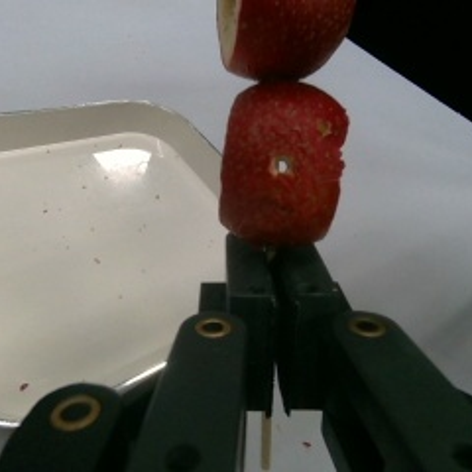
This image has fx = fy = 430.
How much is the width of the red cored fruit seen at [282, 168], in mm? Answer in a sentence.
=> The red cored fruit seen at [282, 168] has a width of 23mm.
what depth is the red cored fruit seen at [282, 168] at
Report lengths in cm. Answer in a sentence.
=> The red cored fruit seen at [282, 168] lies at roughly 7.8cm from the camera.
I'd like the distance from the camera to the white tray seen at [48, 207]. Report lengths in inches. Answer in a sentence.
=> Relative to the camera, the white tray seen at [48, 207] sits at a depth of 7.6in.
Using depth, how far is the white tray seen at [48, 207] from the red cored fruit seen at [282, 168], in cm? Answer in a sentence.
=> The white tray seen at [48, 207] and the red cored fruit seen at [282, 168] sit about 14.7cm from each other.
